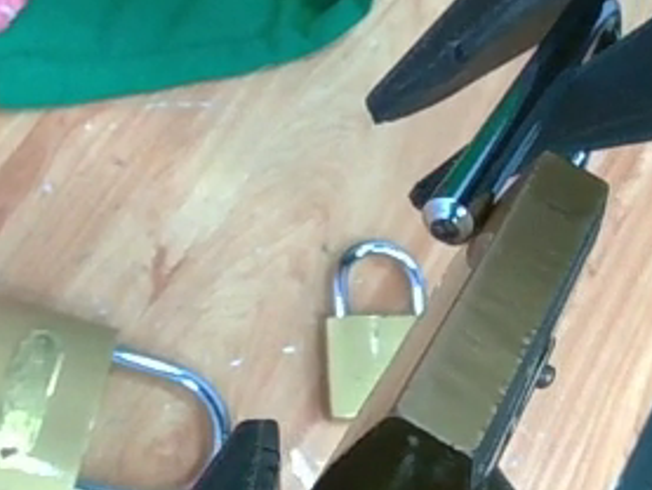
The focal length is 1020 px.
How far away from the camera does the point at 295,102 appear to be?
16.78 inches

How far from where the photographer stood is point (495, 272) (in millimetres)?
107

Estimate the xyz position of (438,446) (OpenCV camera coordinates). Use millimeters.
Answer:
(11, 19, 95)

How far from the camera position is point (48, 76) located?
39.6cm

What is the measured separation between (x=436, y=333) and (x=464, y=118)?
35.3 cm

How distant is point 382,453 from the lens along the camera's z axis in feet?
0.32

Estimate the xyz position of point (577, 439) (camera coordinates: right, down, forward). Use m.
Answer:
(0.105, 0.081, 0.414)

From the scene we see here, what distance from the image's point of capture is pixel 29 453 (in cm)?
34.3

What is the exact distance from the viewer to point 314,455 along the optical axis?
0.38 m

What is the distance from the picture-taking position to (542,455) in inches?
16.01

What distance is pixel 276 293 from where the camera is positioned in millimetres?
399

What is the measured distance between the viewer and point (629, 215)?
17.87 inches

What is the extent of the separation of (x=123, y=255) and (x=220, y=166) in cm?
5.3

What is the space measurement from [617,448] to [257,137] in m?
0.20

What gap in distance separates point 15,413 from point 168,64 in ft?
0.49

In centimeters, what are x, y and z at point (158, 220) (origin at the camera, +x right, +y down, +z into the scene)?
(-6.3, -0.9, 39.5)

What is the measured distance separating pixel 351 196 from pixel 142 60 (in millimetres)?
98

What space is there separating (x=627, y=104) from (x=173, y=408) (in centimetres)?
26.4
